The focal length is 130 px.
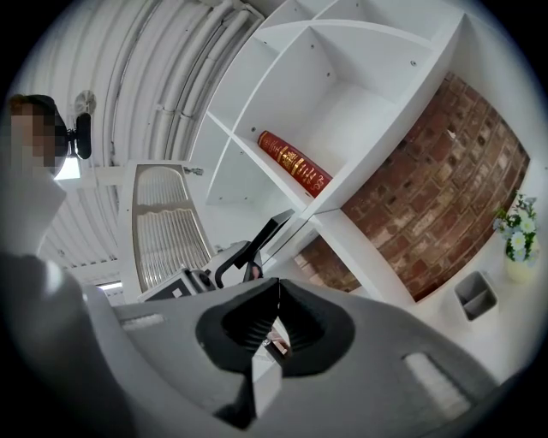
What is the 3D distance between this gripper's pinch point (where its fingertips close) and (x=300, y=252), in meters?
0.530

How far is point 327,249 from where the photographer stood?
524 millimetres

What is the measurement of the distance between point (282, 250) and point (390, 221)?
397mm

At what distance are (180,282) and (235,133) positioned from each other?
1.313ft

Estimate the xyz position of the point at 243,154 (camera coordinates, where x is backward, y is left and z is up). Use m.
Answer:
(-0.425, 0.115, 0.219)

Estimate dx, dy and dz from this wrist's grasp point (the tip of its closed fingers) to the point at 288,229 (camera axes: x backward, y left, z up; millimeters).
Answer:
(-146, -32, 27)

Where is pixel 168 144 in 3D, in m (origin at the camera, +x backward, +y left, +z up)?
(-0.924, 1.025, 0.686)

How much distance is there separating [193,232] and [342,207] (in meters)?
0.543

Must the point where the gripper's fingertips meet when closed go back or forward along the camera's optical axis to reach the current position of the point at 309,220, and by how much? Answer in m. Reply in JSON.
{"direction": "forward", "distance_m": 0.117}

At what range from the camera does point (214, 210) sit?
497 mm

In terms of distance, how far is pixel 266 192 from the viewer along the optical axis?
61.1cm

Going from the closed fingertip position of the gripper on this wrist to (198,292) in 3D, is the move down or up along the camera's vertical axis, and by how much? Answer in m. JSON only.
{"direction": "down", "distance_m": 0.023}

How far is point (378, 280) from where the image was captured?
188 mm

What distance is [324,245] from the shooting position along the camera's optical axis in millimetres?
529

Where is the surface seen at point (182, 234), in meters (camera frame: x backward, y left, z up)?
(-0.354, 0.293, -0.058)

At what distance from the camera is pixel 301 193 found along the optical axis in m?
0.257

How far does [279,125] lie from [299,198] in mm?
339

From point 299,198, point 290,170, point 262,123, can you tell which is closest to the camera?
point 299,198

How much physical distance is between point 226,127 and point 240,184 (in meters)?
0.230

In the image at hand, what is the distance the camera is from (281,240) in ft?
0.879

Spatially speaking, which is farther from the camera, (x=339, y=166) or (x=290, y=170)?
(x=339, y=166)

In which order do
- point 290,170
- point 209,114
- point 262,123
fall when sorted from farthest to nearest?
point 209,114 > point 262,123 > point 290,170

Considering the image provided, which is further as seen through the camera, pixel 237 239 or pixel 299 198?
pixel 237 239

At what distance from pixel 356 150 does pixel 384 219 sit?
25.7 cm

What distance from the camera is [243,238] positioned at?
0.478m

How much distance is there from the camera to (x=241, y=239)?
46.8cm

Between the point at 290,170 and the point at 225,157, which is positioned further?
the point at 225,157
